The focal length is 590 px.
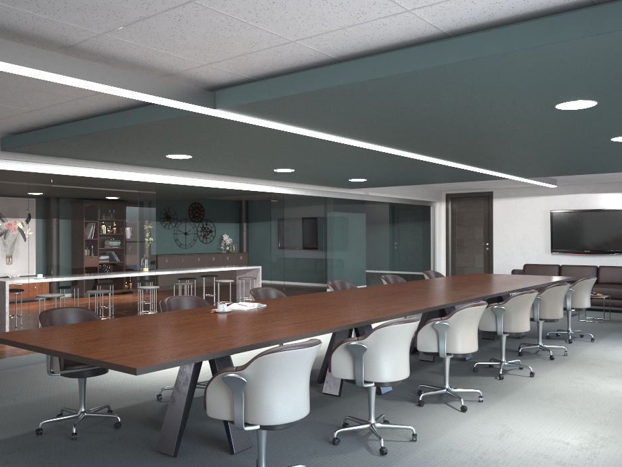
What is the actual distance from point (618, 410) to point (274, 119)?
10.4ft

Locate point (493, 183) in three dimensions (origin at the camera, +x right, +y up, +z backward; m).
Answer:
(3.35, 0.91, -10.87)

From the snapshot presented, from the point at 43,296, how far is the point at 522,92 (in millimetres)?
4859

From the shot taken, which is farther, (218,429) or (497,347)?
(497,347)

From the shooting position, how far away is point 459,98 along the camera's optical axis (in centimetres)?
343

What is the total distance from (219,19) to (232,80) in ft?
3.36

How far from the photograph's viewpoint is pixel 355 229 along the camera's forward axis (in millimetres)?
10298

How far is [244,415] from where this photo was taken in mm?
2676

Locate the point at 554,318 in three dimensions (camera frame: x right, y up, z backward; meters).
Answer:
(2.45, -0.86, -5.96)

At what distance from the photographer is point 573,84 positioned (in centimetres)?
311

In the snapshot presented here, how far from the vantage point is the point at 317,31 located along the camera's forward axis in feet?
9.08

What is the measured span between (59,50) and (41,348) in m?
1.50

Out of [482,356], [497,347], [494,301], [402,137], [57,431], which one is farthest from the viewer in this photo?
[494,301]

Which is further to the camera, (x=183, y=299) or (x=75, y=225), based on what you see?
(x=75, y=225)

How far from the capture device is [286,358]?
2608 millimetres

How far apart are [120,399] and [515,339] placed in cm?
468

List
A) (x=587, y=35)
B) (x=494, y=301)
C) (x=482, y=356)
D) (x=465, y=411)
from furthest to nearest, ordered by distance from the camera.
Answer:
(x=494, y=301) → (x=482, y=356) → (x=465, y=411) → (x=587, y=35)

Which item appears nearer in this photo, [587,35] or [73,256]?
[587,35]

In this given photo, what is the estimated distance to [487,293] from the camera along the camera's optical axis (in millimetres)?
5531

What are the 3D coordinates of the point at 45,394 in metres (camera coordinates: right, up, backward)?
(-2.08, -1.27, -4.67)

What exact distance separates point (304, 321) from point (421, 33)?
6.03 feet

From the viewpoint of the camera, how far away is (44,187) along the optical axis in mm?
5936

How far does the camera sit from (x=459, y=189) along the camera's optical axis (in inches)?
483
